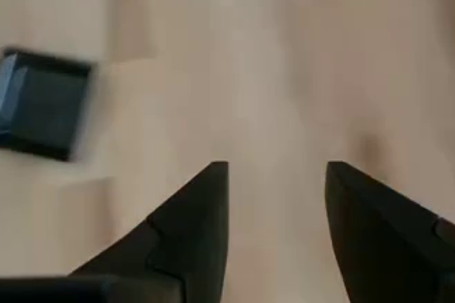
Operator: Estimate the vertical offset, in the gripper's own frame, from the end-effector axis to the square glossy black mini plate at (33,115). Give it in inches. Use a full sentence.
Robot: The up/down offset of the square glossy black mini plate at (33,115) from the tool axis, in gripper coordinates, is 2.0 in down.
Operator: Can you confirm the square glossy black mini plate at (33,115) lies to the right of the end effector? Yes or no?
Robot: No
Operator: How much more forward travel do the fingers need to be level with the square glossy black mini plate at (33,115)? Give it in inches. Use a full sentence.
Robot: The remaining forward travel before the fingers are even with the square glossy black mini plate at (33,115) is 6.4 in.
